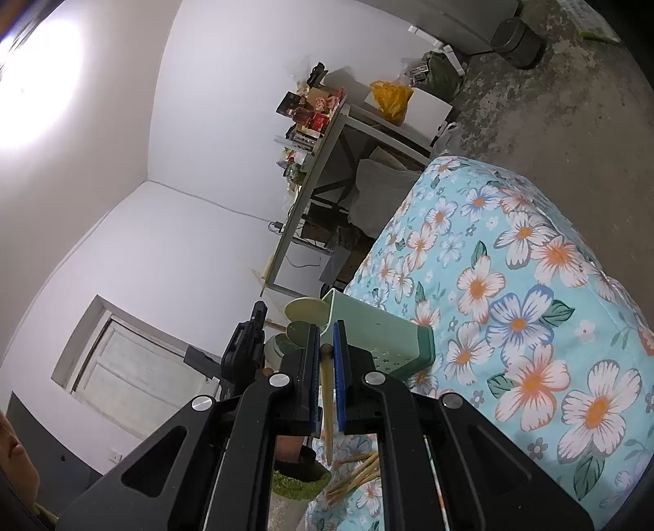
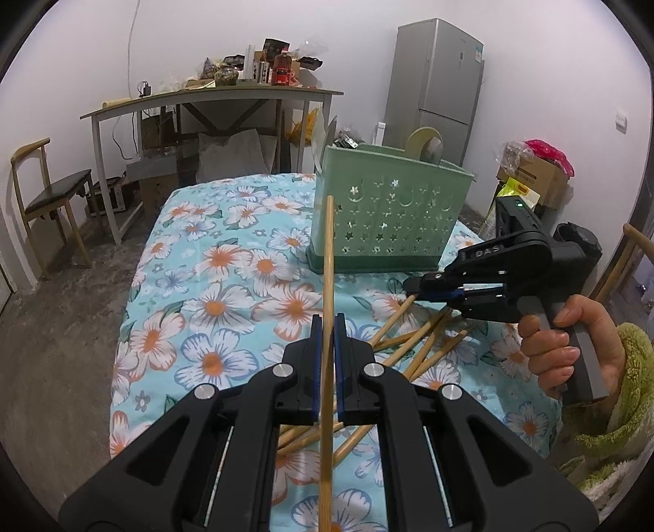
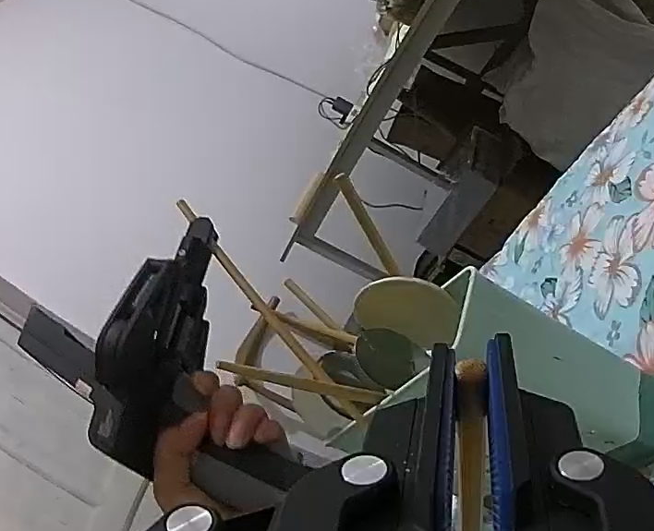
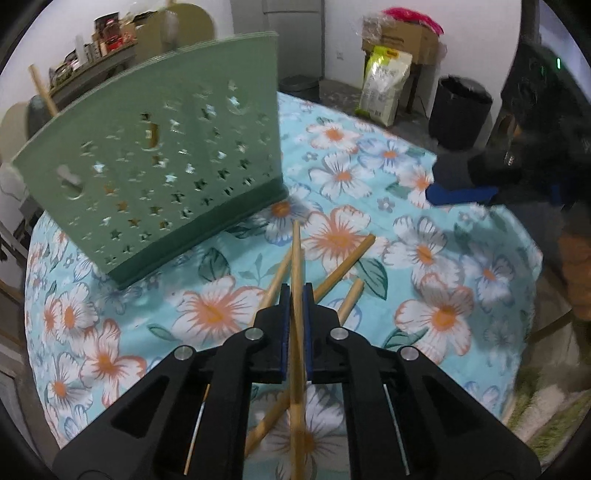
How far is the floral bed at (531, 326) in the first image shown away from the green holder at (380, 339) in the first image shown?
0.16 m

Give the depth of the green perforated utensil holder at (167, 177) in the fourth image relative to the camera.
0.12 m

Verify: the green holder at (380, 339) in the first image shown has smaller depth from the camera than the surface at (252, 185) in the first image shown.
Yes

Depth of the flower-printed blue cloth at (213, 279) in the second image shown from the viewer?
0.23 m

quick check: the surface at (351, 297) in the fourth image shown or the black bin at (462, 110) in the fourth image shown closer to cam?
The surface at (351, 297) in the fourth image shown

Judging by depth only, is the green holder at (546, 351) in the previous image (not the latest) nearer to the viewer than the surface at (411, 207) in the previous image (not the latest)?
Yes

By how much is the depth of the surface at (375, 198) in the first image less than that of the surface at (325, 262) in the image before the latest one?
0.77 m

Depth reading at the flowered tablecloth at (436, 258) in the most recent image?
0.16 m

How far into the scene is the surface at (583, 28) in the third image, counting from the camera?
1.35 m

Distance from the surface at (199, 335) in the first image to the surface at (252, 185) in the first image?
1.60 m

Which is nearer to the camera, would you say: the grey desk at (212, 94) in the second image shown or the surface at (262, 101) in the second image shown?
The grey desk at (212, 94) in the second image shown

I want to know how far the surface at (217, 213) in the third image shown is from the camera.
2.21 m

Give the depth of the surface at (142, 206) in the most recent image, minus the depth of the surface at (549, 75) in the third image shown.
-1.27 m

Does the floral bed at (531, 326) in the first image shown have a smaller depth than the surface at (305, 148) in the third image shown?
Yes

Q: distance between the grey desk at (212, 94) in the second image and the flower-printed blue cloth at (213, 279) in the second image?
0.91 m

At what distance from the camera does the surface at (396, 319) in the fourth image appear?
0.13 m

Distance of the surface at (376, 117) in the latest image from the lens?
1.22 m

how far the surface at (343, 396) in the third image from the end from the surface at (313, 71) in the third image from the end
2.38 m

